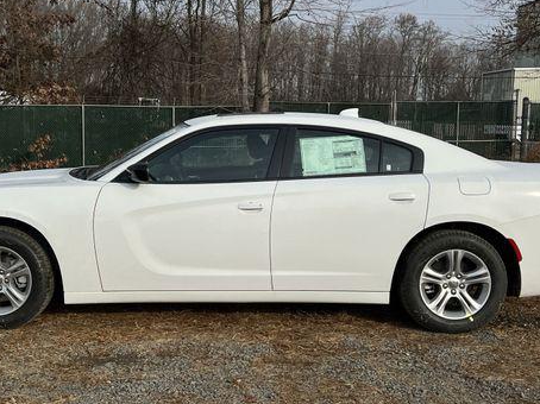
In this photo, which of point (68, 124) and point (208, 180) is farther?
point (68, 124)

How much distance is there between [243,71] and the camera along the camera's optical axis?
16.1m

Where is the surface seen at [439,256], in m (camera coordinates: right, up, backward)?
(1.18, -0.38, -4.88)

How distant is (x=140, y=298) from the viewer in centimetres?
485

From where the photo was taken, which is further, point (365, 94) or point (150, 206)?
point (365, 94)

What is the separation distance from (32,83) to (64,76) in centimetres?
264

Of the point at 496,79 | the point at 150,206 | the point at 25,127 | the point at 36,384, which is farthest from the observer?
the point at 496,79

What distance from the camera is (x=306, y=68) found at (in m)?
32.1

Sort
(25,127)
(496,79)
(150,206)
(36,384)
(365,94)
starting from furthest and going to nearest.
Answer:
(365,94) → (496,79) → (25,127) → (150,206) → (36,384)

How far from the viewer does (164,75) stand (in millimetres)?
24832

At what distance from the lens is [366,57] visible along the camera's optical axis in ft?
158

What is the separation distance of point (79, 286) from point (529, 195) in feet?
10.5

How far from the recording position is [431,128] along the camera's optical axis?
20742 mm

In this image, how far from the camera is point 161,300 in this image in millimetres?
4863

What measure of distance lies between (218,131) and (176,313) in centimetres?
144

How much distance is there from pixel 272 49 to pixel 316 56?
13840 millimetres

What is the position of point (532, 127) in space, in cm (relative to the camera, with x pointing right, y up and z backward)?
(735, 208, -1981)

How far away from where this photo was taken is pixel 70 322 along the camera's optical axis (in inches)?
198

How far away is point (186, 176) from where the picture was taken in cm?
490

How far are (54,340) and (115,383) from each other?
36.3 inches

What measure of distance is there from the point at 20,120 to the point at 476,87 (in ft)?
97.7

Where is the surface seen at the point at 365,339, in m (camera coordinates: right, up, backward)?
(0.66, -0.94, -4.77)
